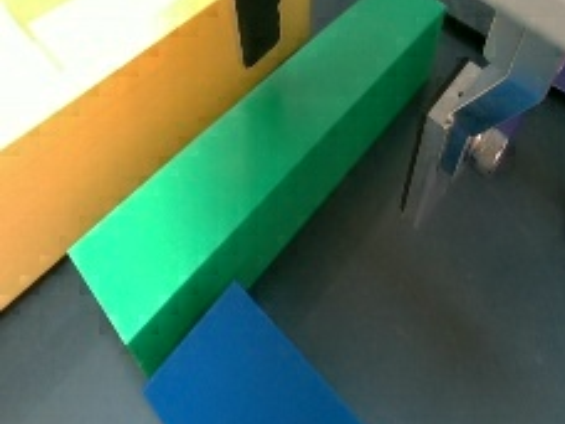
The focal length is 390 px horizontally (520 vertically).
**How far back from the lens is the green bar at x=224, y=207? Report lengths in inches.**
About 5.6 in.

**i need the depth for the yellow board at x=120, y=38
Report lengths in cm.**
About 15.8 cm.

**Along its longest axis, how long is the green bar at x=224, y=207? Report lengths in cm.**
About 19.2 cm.

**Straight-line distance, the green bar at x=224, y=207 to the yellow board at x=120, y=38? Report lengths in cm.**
About 7.2 cm.

